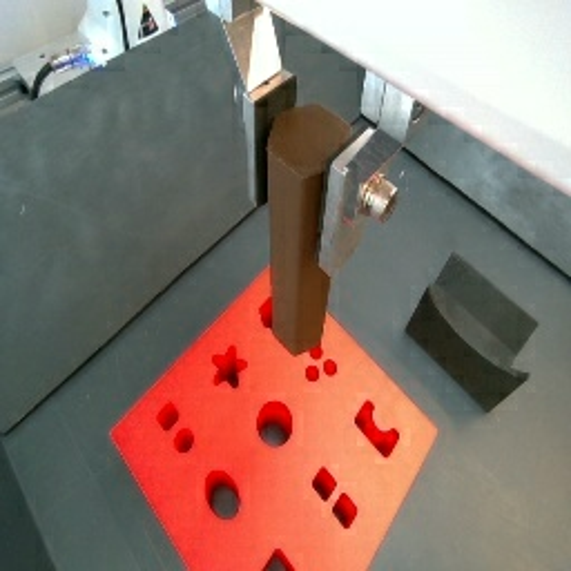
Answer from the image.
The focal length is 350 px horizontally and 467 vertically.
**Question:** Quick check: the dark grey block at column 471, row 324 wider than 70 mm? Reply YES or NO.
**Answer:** YES

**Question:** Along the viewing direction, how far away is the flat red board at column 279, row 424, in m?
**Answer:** 0.388 m

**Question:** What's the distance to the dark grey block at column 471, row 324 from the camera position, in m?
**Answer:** 0.456 m

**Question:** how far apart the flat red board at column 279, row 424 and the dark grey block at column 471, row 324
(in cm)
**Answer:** 27.3 cm

